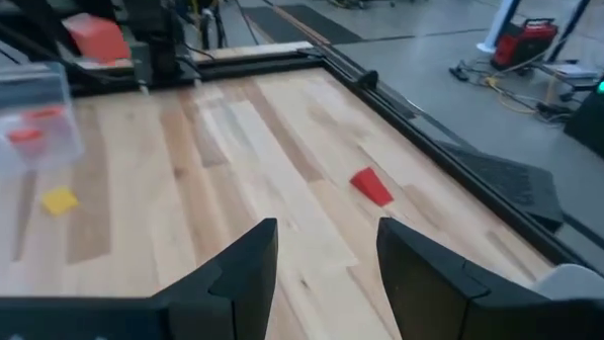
If columns are counted from the image's left edge, is the yellow block at (58, 199)'s column number minus the red block at (366, 181)'s positive or negative?
Answer: negative
A puck slides from the yellow block at (58, 199) horizontally toward the left border of the image. Will it go over the image's central vertical line?
Answer: no
